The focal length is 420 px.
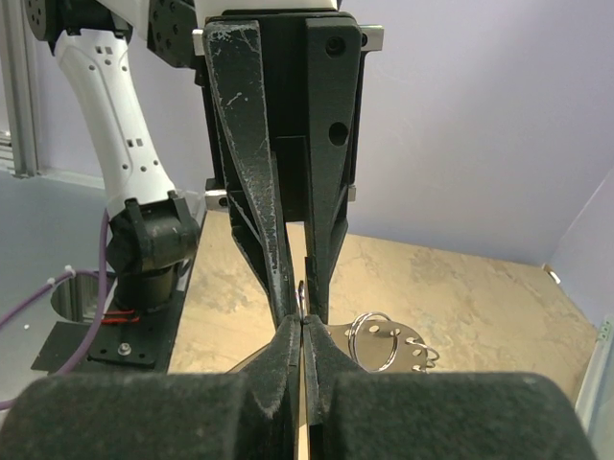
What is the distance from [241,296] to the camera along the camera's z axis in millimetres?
585

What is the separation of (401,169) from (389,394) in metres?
0.765

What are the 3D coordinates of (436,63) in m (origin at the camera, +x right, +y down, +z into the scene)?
(0.209, -0.269, 0.674)

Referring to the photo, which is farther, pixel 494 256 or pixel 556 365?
pixel 494 256

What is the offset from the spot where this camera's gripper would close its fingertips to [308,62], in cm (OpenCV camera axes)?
(0.2, -9.2, 1.2)

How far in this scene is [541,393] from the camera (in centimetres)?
3.3

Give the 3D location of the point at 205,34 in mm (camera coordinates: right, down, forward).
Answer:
(-38, -74, 157)

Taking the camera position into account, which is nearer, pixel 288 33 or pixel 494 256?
pixel 288 33

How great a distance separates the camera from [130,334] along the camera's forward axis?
0.471 metres

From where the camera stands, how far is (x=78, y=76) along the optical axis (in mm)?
427

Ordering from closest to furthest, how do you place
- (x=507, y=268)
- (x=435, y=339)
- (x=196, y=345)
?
(x=196, y=345)
(x=435, y=339)
(x=507, y=268)

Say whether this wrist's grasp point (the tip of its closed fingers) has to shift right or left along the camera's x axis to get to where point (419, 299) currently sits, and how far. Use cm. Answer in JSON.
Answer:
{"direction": "right", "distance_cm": 18.7}

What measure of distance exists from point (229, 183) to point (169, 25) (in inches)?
6.25

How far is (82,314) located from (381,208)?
54.1cm

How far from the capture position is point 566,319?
0.741m

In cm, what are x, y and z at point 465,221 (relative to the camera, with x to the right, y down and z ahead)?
(32.2, -1.7, 84.4)

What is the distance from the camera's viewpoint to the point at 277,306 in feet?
0.515

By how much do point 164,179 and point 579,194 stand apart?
801 mm

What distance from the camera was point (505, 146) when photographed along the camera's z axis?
76.2cm

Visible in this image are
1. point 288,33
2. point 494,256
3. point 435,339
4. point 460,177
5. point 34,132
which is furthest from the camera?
point 494,256

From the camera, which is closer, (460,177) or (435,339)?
(435,339)

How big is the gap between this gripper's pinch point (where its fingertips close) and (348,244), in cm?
62.4

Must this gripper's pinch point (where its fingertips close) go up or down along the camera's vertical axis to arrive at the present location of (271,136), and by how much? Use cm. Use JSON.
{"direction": "up", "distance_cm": 6.7}

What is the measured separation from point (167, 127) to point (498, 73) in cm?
56.1

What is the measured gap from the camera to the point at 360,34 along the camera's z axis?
0.524 feet

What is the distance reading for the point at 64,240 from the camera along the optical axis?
0.582 m

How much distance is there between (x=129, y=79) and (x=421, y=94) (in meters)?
0.462
